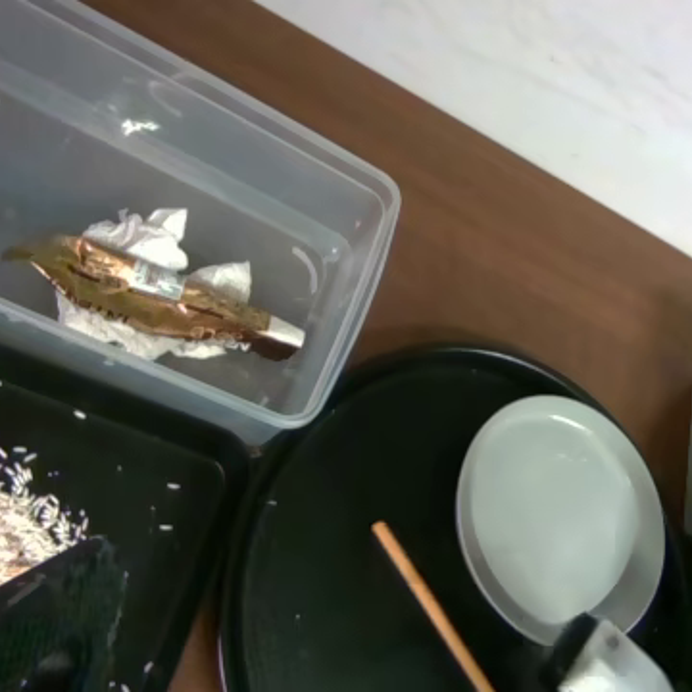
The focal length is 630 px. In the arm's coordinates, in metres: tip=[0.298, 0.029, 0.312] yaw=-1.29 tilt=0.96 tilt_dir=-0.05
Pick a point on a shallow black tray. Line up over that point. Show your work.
Shallow black tray: at (145, 479)
Spot straight below the gripper: (200, 614)
Error right in the picture ≈ -0.043 m
Error up in the picture ≈ 0.075 m
Picture right, in the arm's axes = (cos(yaw), sin(yaw)) = (cos(-1.29), sin(-1.29)) = (0.277, -0.961)
Picture up, in the arm's axes = (-sin(yaw), cos(yaw)) = (0.961, 0.277)
Move = error right · picture right + error up · picture up = -0.043 · (0.277, -0.961) + 0.075 · (0.961, 0.277) = (0.060, 0.062) m
New position = tip + move = (0.298, 0.029) + (0.060, 0.062) = (0.358, 0.091) m
Length of the move = √(0.060² + 0.062²) = 0.086 m
Lined up to begin with (within 0.02 m)? 0.086 ≥ 0.02, so no
